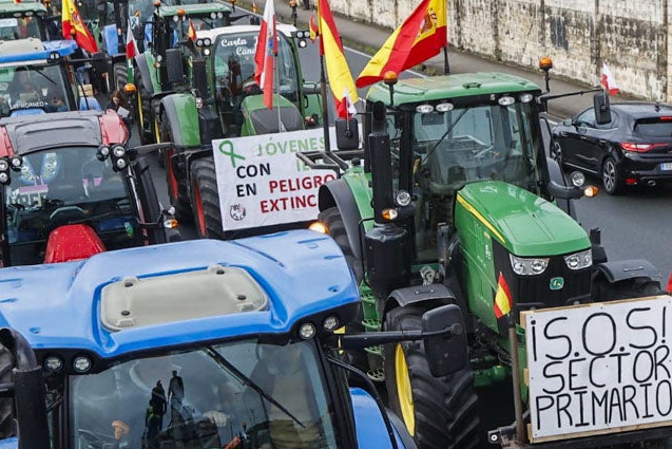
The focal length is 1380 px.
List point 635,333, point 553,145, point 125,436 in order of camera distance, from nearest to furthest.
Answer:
point 125,436 → point 635,333 → point 553,145

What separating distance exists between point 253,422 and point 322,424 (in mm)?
294

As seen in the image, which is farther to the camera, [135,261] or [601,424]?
[601,424]

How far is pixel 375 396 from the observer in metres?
6.32

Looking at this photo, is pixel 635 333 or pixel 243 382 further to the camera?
pixel 635 333

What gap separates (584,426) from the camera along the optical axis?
31.7ft

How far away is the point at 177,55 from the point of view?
2070cm

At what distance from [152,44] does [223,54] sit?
17.1ft

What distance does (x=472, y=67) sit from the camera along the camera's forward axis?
36861 mm

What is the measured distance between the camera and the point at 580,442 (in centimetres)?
965

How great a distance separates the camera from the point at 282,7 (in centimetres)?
5617

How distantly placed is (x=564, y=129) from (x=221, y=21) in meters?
6.34

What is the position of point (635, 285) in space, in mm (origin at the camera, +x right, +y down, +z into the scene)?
(2290, 464, 10430)

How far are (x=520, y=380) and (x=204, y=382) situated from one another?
16.0 ft

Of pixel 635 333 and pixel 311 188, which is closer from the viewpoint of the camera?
pixel 635 333

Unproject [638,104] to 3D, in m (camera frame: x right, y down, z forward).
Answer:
(4.67, -1.86, 21.16)

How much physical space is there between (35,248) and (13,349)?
7706 mm

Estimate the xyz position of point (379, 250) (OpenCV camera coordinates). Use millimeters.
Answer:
(357, 217, 11400)

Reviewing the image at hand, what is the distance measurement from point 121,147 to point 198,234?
518 centimetres

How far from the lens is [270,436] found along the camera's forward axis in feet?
18.2

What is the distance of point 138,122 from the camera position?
25050 mm

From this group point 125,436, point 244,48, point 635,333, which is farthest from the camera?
point 244,48

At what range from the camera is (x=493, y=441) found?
992 cm
